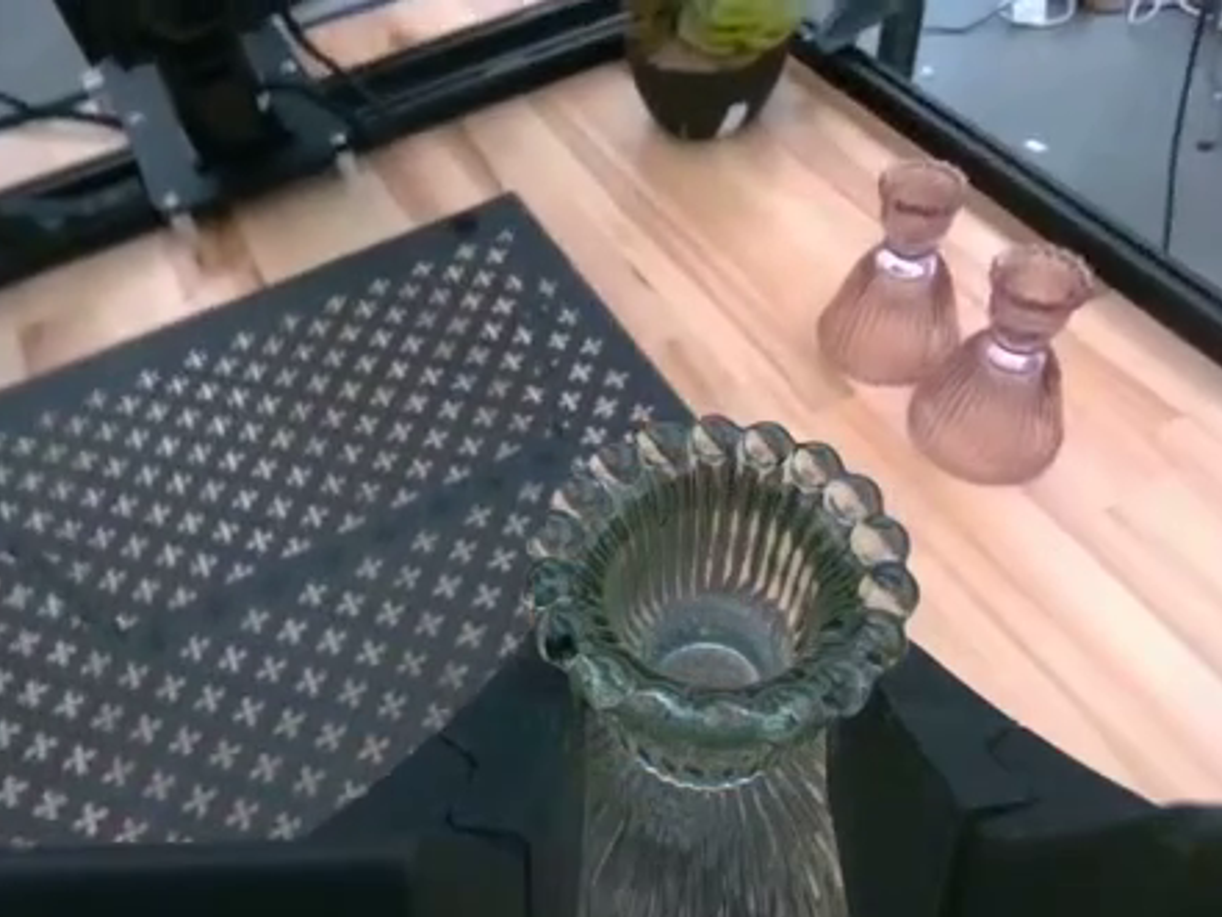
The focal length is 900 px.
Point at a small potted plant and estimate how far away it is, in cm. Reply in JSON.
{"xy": [696, 70], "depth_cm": 52.5}
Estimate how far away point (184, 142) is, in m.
0.572
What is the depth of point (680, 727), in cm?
8.6
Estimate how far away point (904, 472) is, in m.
0.413
